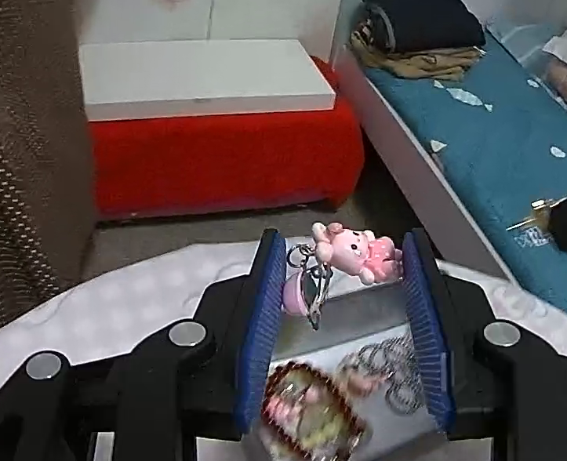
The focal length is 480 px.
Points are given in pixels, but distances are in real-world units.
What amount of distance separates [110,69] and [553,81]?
4.081 ft

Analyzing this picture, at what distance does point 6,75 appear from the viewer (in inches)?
21.13

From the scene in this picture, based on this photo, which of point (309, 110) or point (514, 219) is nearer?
point (514, 219)

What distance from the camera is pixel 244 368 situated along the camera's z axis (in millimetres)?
82

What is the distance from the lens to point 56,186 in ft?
2.511

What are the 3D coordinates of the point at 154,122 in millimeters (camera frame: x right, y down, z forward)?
(-295, -233, 1047)

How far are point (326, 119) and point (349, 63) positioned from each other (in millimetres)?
262

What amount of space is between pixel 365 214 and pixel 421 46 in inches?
20.43

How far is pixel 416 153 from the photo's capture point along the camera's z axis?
1.032 metres

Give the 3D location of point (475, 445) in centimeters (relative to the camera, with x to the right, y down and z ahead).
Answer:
(11.8, 14.8, 27.7)

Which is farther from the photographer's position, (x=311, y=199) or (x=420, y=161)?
(x=311, y=199)

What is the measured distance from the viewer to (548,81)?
124.8 cm

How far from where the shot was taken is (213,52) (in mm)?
1217

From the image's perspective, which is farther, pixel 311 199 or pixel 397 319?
pixel 311 199

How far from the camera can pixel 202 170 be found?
3.797 ft

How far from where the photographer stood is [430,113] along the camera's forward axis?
3.504ft

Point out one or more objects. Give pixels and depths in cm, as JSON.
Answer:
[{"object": "pink bunny keychain", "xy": [352, 247], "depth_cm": 12.7}, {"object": "teal sheet", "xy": [499, 135], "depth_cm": 104.3}]

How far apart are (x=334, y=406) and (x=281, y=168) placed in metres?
0.980
